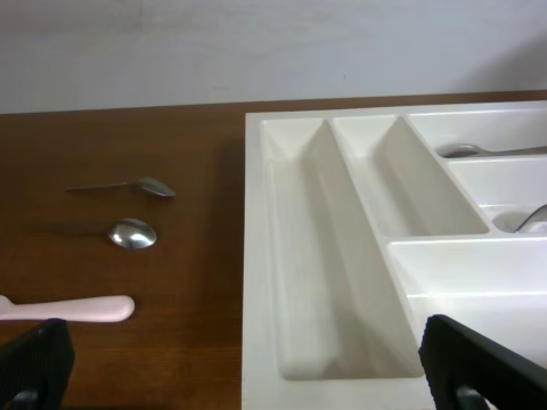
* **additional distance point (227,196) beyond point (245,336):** 189 millimeters.
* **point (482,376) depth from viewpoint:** 75 millimeters.
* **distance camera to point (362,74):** 561 millimeters.
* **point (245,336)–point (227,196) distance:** 207 millimeters.
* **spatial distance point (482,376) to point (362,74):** 545 millimeters.
